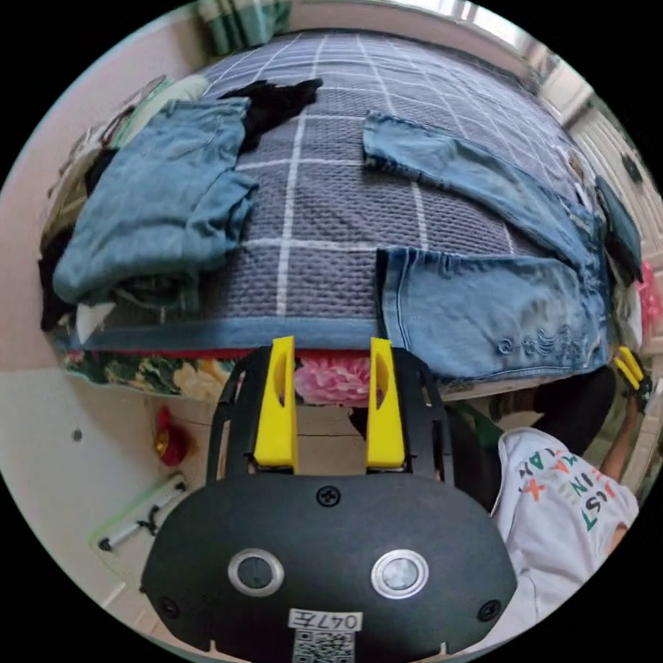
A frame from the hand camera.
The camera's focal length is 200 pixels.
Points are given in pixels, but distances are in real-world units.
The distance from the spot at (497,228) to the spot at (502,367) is 22.8 cm.
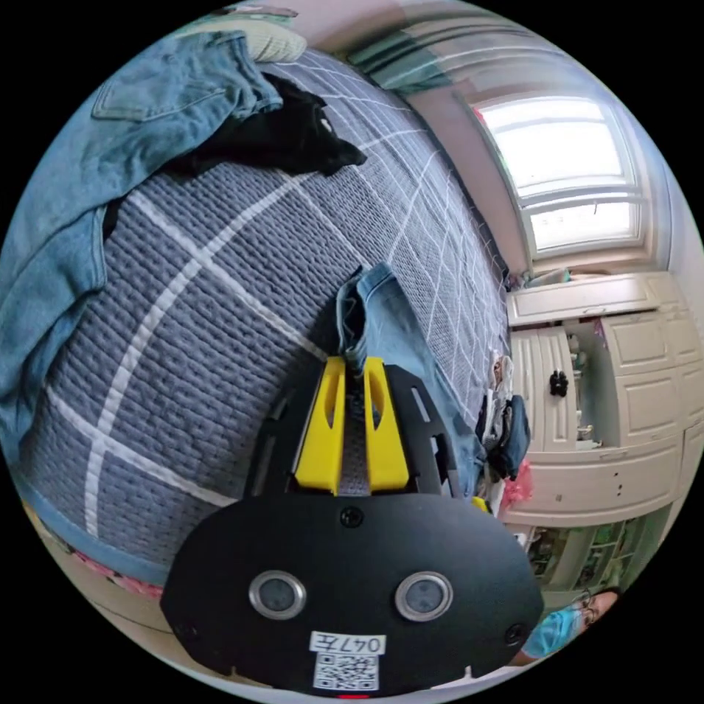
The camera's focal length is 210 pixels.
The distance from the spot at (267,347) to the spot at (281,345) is 1.4 cm.
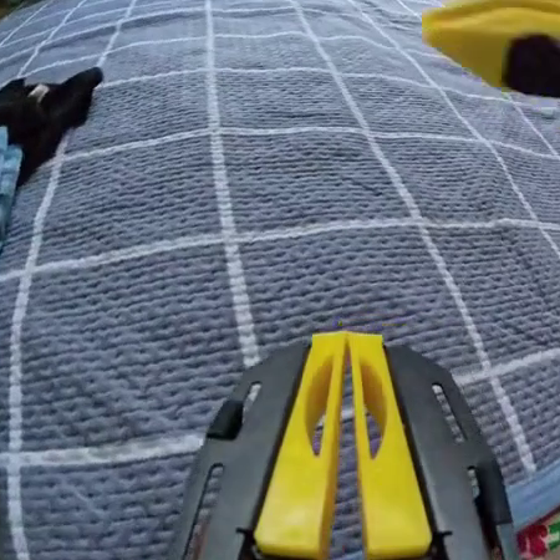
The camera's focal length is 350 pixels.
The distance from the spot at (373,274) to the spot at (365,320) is 4.4 cm.
